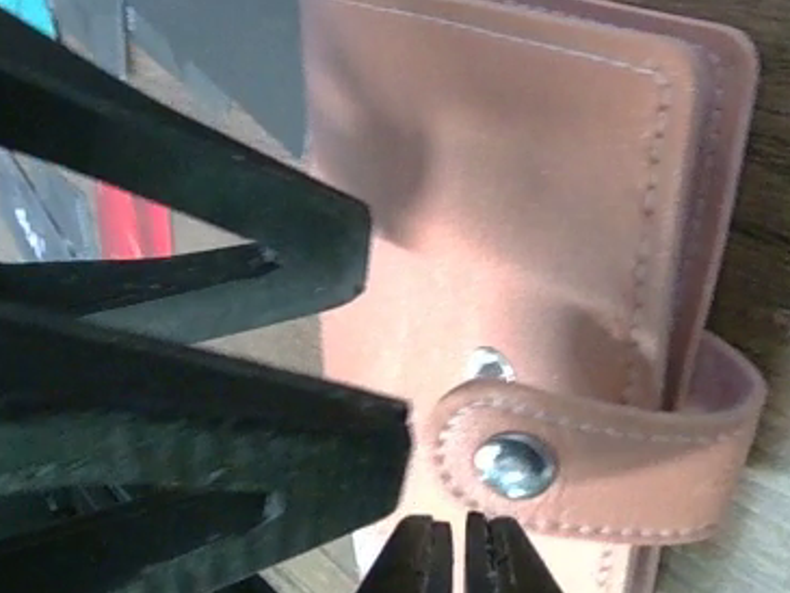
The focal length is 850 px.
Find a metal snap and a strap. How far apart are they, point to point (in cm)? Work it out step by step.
Metal snap: at (514, 466), depth ~ 10.4 cm
Strap: at (633, 429), depth ~ 10.1 cm
Gap in the image plane ~ 1.5 cm
Depth gap = 10.4 - 10.1 = 0.3 cm
Distance = sqrt(gap in the image plane**2 + depth gap**2) = sqrt(1.5**2 + 0.3**2) = 1.5 cm
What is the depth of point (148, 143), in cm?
10.4
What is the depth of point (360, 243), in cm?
12.0
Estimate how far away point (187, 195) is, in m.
0.11
